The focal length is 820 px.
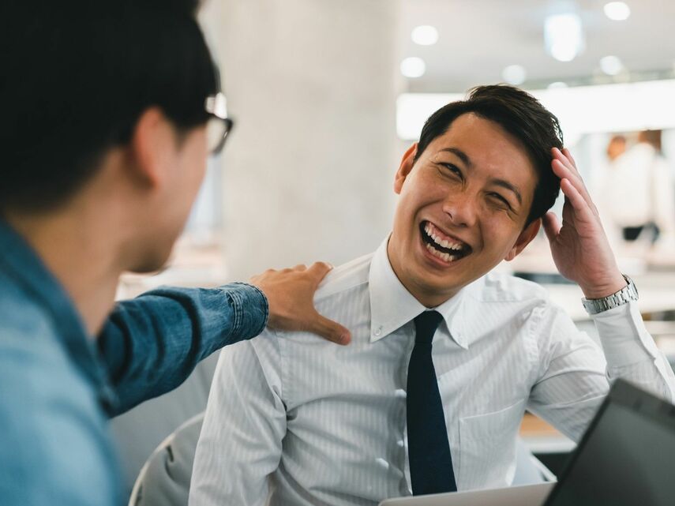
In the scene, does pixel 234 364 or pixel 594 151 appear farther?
pixel 594 151

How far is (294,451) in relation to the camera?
1.42m

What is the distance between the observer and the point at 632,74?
1043 centimetres

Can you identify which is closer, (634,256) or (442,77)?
(634,256)

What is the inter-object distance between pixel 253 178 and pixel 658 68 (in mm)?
8022

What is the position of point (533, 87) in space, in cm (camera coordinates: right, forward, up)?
(272, 1122, 230)

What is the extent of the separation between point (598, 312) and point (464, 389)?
0.27m

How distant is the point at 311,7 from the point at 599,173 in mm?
8720

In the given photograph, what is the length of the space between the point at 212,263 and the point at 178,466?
7349mm

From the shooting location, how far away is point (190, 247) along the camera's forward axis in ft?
39.5

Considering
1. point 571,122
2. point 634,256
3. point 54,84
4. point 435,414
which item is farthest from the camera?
point 571,122

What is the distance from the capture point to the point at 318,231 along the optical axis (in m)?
3.66

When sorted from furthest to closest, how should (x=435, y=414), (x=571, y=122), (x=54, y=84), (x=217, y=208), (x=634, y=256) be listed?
(x=217, y=208) > (x=571, y=122) > (x=634, y=256) > (x=435, y=414) > (x=54, y=84)

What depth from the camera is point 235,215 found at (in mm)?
3857

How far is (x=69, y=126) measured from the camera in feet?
2.04

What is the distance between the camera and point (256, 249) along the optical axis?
3793mm

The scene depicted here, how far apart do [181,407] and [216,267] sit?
6727 mm

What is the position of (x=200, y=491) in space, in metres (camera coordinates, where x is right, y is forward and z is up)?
(-0.22, 1.33, -0.39)

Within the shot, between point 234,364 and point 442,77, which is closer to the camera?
point 234,364

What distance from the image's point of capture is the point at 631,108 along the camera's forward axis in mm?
10453

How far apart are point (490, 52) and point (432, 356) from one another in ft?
27.5

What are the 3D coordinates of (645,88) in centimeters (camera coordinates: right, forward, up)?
(399, 1040, 214)

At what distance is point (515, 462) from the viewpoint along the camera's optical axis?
160 cm
